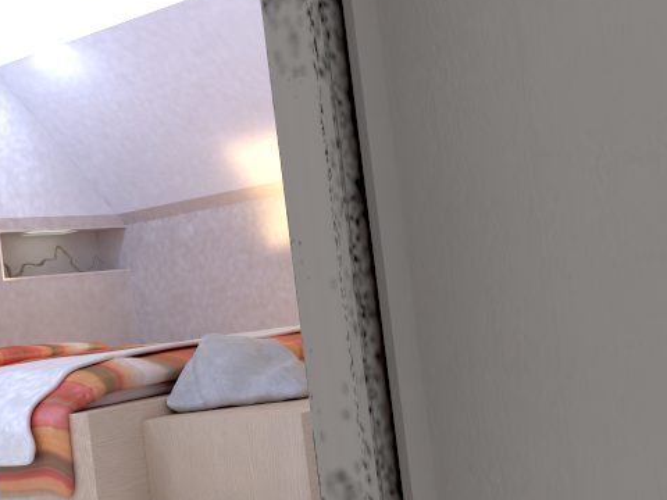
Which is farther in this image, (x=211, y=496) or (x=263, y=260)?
(x=263, y=260)

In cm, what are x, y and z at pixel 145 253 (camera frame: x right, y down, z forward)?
(-121, 2, 786)

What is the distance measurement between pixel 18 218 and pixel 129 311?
3.35 ft

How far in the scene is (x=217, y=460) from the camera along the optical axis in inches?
142

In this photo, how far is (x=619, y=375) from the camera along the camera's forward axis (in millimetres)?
1369

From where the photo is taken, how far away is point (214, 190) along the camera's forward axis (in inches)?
290

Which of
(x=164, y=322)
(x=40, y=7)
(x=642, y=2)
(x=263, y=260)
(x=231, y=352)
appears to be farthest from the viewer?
(x=164, y=322)

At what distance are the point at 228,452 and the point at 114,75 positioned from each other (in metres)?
3.81

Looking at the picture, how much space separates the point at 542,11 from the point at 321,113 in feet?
0.90

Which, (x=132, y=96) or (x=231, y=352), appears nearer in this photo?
(x=231, y=352)

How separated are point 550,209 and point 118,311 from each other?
6.62 m

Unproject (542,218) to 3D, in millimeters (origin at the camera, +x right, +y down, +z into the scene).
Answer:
(237, -35, 1417)

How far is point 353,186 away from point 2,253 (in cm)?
635

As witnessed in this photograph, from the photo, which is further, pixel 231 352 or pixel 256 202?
pixel 256 202

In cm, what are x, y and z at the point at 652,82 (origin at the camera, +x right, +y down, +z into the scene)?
(34, -18, 133)

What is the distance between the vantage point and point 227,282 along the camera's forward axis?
744cm

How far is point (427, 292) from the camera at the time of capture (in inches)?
59.7

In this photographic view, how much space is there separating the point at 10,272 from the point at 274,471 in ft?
14.2

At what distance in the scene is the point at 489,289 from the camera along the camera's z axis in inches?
57.6

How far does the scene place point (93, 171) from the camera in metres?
7.66

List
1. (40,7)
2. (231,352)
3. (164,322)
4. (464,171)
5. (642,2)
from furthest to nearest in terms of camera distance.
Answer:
(164,322) → (40,7) → (231,352) → (464,171) → (642,2)

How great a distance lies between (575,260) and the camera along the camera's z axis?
4.57 feet

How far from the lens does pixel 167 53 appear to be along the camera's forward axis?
21.8ft
